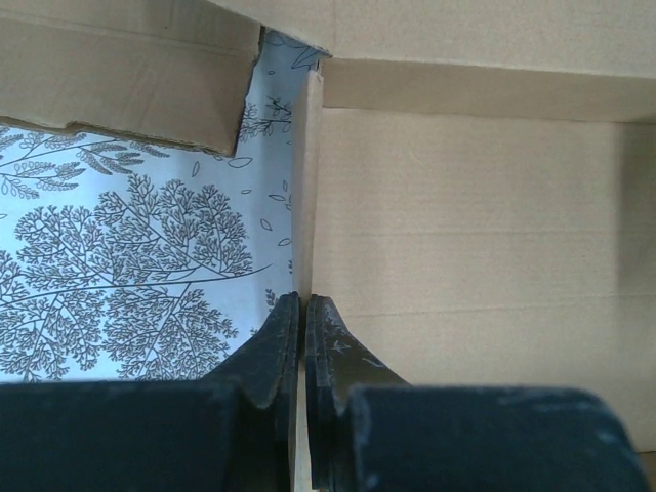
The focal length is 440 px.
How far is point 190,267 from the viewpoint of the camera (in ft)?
0.685

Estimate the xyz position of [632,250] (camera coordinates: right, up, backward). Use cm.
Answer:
(15.7, -0.2, -23.0)

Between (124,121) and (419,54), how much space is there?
10.8cm

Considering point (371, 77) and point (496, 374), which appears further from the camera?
point (496, 374)

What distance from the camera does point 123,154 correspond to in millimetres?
201

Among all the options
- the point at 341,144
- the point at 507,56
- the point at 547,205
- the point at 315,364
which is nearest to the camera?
the point at 315,364

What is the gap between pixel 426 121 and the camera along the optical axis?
0.205m

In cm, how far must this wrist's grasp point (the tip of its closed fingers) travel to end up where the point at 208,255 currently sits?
8.1

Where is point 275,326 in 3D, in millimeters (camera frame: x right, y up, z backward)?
(-13, -20, -110)

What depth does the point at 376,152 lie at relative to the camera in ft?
0.663

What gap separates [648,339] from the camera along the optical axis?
235 millimetres

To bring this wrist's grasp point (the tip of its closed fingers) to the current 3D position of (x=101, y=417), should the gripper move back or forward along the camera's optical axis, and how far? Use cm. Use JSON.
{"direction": "back", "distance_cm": 11.8}

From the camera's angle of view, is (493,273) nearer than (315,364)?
No

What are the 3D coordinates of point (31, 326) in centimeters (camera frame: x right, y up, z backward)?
(-14.0, -3.8, -20.2)

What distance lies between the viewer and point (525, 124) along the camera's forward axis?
213mm

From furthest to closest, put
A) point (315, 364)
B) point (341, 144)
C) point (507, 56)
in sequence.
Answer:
point (341, 144) > point (507, 56) > point (315, 364)

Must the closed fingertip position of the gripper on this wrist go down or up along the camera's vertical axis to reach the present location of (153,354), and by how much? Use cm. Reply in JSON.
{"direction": "down", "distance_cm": 3.2}

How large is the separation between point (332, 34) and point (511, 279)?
147 mm

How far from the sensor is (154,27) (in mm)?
193

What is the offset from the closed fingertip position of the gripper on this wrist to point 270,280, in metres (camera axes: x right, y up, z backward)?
(-0.022, 0.004, -0.065)

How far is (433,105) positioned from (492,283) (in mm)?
91

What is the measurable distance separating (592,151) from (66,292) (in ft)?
0.868

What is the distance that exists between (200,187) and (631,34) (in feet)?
0.597

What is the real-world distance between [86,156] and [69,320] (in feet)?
0.255

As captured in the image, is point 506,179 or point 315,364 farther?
point 506,179

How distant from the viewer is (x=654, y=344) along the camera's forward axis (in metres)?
0.236

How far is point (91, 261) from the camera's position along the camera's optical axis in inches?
7.99
